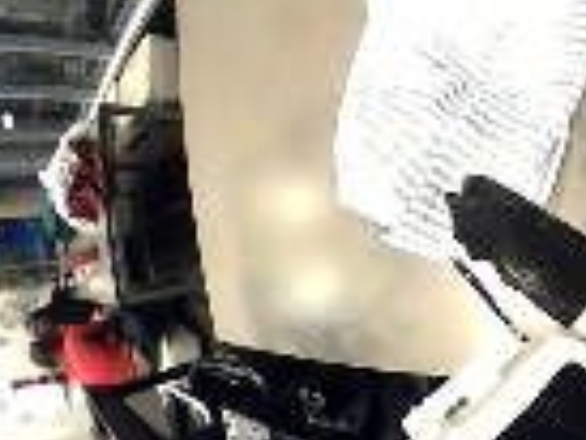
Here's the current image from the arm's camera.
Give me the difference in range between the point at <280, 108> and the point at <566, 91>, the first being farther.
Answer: approximately 249 millimeters
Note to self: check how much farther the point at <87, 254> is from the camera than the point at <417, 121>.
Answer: approximately 1316 millimeters
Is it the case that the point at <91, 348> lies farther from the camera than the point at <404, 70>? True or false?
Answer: true
